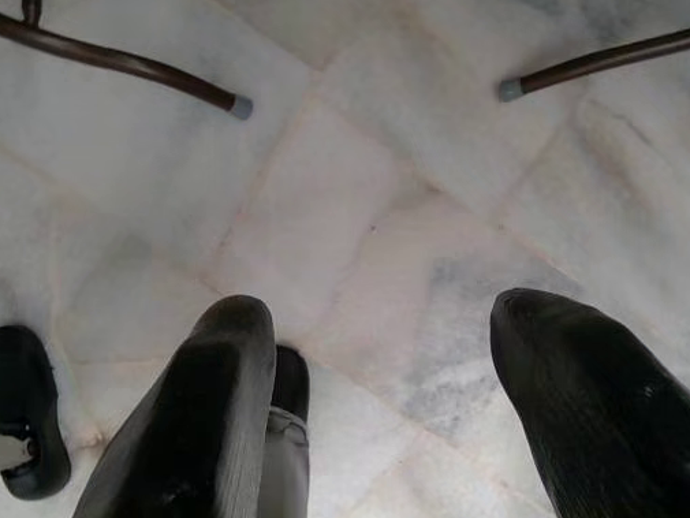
**Is the gap between the camera and the spot at (41,265) smaller than 0.47 m? Reply YES or NO.**
NO.

**If you stretched a string from the spot at (74,200) straight to the spot at (626,248), how long would it be?**
About 0.675 m.

**What depth would a depth sensor at the camera report for the spot at (466,90)?**
About 0.697 m.

**The spot at (623,196) — depth?**
About 0.700 m.

**Are the camera and the spot at (626,248) less than 1.5 m apart? Reply YES or NO.**
YES.

**Camera-to-spot at (74,200) range?**
About 0.656 m.

